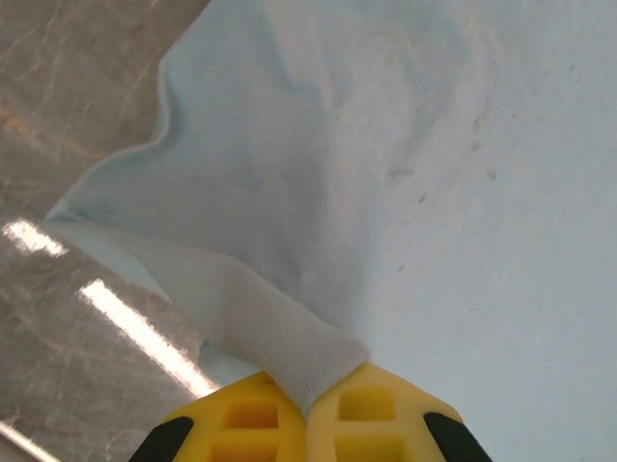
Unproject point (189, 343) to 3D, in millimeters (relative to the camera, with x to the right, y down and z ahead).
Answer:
(-69, 67, 227)

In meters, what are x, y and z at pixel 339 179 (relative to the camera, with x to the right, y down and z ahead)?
(0.022, -0.032, 0.230)

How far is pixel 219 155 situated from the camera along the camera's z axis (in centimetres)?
21.2

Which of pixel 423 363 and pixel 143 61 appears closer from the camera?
pixel 143 61

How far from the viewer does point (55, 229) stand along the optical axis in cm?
19.9

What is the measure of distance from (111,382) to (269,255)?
0.388 ft

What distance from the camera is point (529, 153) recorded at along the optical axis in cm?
25.9

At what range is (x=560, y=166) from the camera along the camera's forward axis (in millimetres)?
266

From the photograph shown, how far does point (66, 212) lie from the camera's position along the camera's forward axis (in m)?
0.198

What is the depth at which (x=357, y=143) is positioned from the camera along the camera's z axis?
229 mm

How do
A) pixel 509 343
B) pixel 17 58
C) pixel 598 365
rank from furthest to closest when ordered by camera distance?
pixel 598 365 > pixel 509 343 > pixel 17 58

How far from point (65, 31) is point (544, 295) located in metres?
0.347

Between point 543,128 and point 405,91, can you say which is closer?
point 405,91

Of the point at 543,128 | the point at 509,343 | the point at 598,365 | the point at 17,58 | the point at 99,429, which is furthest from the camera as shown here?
the point at 598,365

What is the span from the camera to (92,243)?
203 mm

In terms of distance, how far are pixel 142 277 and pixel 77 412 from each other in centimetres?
9.0

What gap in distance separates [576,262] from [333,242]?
0.639 feet

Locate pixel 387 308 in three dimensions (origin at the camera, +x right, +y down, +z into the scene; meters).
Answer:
(0.056, 0.051, 0.253)

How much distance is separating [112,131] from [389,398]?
0.193m

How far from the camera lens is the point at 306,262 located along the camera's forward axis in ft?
0.769

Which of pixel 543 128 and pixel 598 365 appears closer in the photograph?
pixel 543 128

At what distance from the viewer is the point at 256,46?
207 mm

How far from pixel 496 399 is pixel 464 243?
13.1cm
